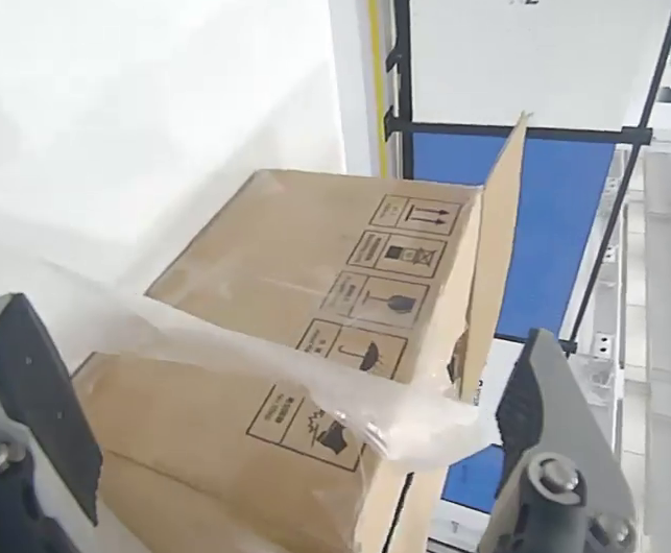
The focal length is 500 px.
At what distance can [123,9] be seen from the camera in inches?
9.33

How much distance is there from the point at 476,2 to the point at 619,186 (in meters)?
1.109

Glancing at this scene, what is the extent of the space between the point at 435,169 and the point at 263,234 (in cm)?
260.7

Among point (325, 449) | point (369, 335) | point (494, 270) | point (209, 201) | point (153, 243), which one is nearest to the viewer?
point (325, 449)

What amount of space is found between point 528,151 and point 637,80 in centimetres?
51.7

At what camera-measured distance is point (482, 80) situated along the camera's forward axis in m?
2.388

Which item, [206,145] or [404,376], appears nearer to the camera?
[404,376]

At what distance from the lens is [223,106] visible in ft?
1.068

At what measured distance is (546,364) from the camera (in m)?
0.110

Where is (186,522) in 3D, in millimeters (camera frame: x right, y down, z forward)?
(-66, 110, 209)

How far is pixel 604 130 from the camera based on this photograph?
2.354 meters

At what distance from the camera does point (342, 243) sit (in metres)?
0.292

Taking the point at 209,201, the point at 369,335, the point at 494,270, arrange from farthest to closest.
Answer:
the point at 494,270 > the point at 209,201 > the point at 369,335

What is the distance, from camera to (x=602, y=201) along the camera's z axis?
2.608m

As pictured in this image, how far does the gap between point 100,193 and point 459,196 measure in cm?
20.5

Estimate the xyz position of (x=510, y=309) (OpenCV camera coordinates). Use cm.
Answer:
(110.2, 21.4, 326.9)

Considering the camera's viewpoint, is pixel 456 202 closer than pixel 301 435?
No

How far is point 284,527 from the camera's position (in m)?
0.177

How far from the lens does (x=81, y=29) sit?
216 millimetres

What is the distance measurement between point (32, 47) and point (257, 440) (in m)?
0.186

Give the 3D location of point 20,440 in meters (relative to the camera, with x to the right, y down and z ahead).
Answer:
(-0.052, 0.027, 0.075)

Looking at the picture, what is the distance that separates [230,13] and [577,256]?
287.9 centimetres

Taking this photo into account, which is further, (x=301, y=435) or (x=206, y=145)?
(x=206, y=145)
